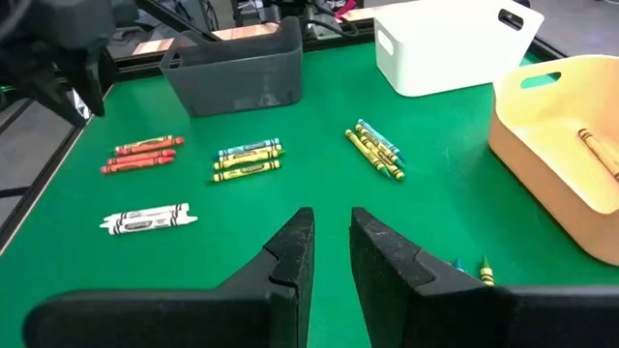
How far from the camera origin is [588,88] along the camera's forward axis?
34.1 cm

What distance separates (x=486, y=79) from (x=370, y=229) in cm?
45.3

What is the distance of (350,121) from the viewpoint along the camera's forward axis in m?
0.42

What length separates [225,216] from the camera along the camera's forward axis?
1.088 ft

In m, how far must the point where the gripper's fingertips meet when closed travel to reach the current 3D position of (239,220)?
0.23

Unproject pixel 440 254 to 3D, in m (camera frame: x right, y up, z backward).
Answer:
(0.117, -0.070, -0.275)

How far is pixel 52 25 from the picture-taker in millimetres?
228

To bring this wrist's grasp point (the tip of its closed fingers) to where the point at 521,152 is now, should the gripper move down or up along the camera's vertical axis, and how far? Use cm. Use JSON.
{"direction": "up", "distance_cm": 3.9}

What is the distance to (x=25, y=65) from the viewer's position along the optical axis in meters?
0.25

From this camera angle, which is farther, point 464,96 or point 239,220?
point 464,96

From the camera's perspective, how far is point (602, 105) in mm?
340

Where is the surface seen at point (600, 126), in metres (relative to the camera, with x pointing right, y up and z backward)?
(0.324, 0.053, -0.346)

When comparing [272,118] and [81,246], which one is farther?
[272,118]

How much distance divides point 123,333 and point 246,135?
40.3 cm

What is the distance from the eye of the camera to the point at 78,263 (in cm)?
30.9

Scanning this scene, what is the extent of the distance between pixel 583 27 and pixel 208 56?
2.90 metres

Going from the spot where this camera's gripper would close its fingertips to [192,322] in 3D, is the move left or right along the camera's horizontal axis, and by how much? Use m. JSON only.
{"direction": "left", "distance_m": 0.023}

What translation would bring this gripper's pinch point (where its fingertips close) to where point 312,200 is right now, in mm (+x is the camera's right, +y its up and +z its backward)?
(-4, -9, -225)

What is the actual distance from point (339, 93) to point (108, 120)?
36.6 centimetres

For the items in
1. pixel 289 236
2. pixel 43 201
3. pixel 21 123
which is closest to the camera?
pixel 289 236

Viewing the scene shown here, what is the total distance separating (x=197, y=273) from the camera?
288mm

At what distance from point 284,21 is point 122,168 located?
1.049 ft

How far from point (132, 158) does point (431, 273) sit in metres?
0.43

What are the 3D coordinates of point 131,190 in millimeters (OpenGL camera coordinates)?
(-209, -20, -374)

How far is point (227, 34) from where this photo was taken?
2.248 feet

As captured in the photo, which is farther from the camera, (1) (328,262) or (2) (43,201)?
(2) (43,201)

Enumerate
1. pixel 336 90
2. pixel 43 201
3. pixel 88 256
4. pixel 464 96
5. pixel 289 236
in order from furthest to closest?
1. pixel 336 90
2. pixel 464 96
3. pixel 43 201
4. pixel 88 256
5. pixel 289 236
